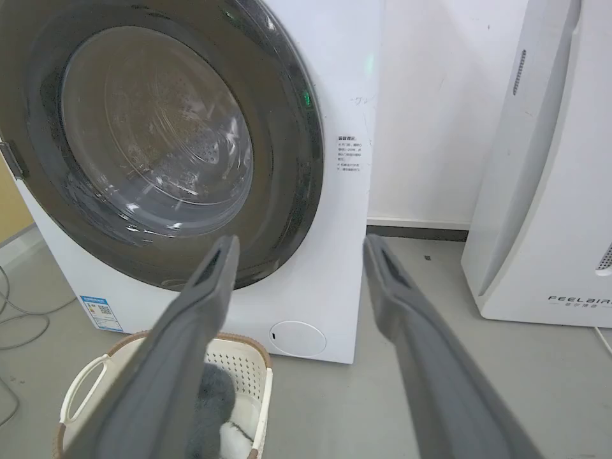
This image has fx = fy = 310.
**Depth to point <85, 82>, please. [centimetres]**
42.7

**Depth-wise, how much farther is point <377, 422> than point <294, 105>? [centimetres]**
23.1

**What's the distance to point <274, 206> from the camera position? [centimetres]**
42.5

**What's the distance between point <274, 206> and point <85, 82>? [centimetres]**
32.4

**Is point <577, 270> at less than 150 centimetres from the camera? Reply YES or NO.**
YES

